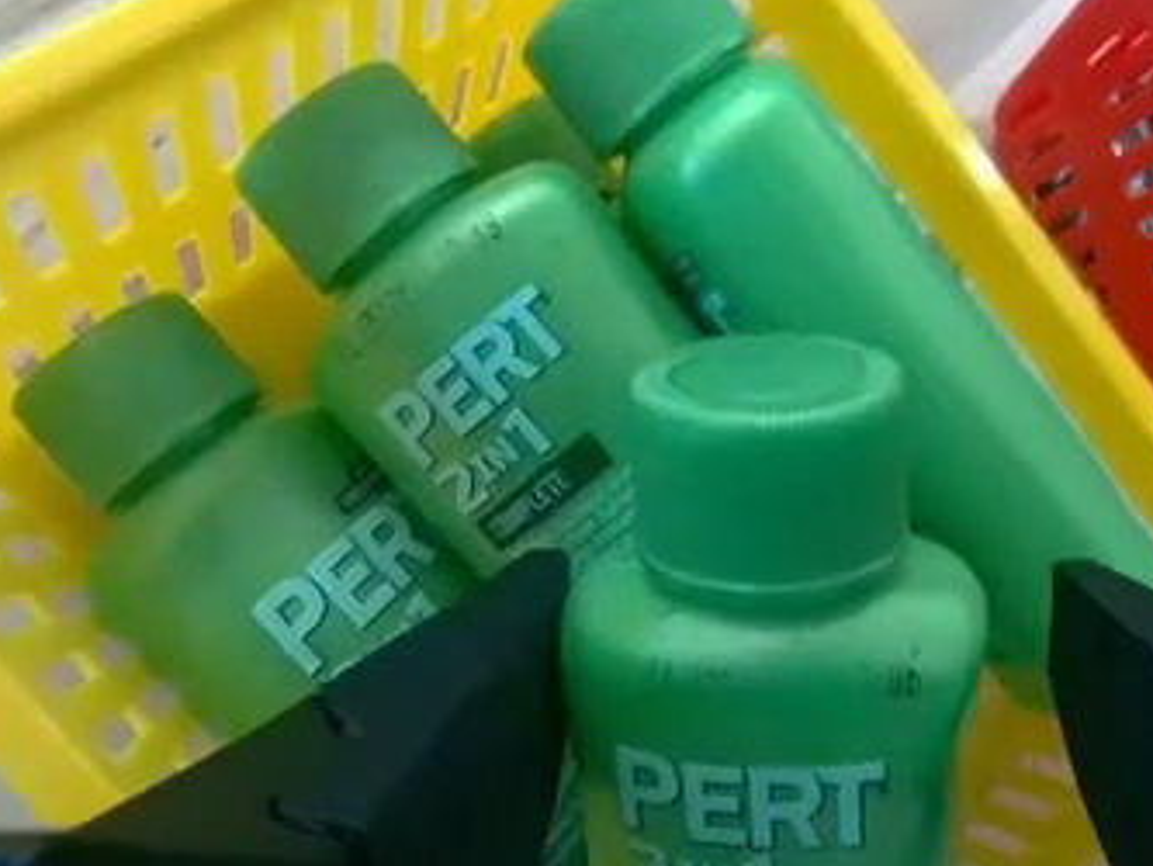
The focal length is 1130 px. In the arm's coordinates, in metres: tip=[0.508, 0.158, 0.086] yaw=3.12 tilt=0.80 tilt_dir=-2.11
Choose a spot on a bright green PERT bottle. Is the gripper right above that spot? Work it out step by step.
Bright green PERT bottle: pixel (264, 559)
Spot straight below the gripper: (810, 624)
Offset right in the image ≈ -0.050 m
Offset up in the image ≈ 0.003 m
Image right, in the arm's axes = (cos(yaw), sin(yaw)) = (cos(3.12), sin(3.12)) = (-1.000, 0.022)
Image up, in the arm's axes = (-sin(yaw), cos(yaw)) = (-0.022, -1.000)
Move = offset right × image right + offset up × image up = -0.050 × (-1.000, 0.022) + 0.003 × (-0.022, -1.000) = (0.050, -0.004) m
Target = tip + move = (0.508, 0.158) + (0.050, -0.004) = (0.558, 0.154) m
Distance to move = √(0.050² + (-0.004)²) = 0.050 m
Lined up (within 0.02 m)? 0.050 ≥ 0.02, so no
